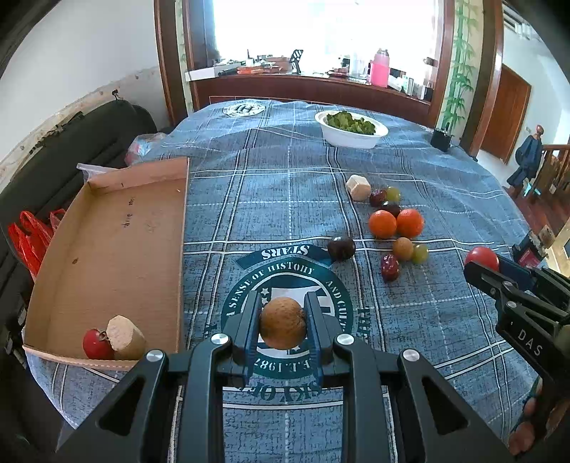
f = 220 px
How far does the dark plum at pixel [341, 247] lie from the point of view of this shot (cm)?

21.2 cm from the camera.

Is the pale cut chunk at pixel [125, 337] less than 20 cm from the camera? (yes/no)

yes

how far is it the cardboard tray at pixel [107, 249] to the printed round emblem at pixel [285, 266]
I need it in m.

Roughly 0.224 m.

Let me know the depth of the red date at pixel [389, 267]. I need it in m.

The red date at pixel [389, 267] sits about 0.199 m away.

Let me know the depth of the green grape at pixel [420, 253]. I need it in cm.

21.0 cm, roughly.

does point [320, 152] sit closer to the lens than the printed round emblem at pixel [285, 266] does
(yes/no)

no

